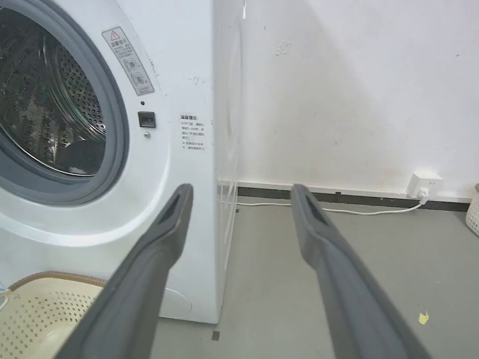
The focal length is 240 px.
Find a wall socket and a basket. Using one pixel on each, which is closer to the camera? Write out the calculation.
Wall socket: pixel (424, 183), depth: about 86.3 cm
Basket: pixel (42, 309), depth: about 50.6 cm
Compare the depths: 50.6 < 86.3
Closer: basket
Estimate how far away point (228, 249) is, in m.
0.699
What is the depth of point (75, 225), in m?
0.447
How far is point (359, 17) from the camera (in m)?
0.678
